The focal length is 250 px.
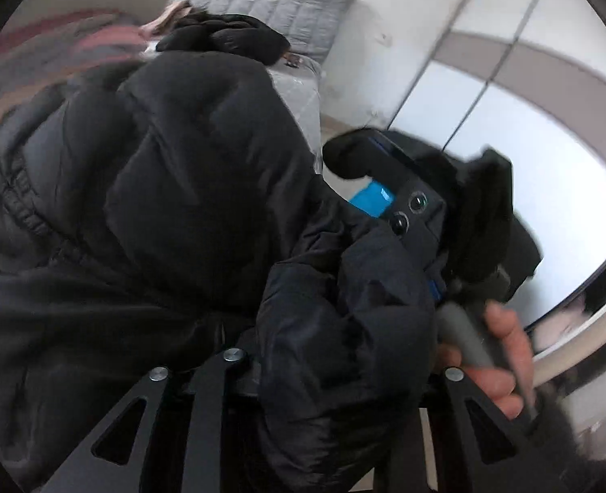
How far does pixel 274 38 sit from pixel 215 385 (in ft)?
3.604

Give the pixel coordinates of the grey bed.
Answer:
[306,90]

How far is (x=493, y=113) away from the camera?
836 mm

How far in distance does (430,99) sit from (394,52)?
423mm

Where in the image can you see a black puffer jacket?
(177, 192)

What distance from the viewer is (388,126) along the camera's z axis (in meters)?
1.660

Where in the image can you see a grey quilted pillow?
(274, 10)

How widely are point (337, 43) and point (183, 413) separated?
69.27 inches

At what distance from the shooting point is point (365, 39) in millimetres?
1163

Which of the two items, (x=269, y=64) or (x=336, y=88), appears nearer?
(x=269, y=64)

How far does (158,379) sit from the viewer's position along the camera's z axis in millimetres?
66

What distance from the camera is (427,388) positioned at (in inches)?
2.74

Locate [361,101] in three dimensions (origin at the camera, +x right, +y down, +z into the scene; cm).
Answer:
(40.8, -101.6, 151.2)

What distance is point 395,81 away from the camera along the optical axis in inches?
55.18

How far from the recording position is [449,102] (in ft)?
3.662

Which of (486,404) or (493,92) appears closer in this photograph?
(486,404)

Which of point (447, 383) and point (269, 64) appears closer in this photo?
point (447, 383)

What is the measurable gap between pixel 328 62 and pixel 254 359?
170.8 cm

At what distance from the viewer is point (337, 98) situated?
58.35 inches

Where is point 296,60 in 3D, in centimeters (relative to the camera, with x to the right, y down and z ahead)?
(-3.5, -90.1, 96.6)

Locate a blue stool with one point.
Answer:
(370, 197)
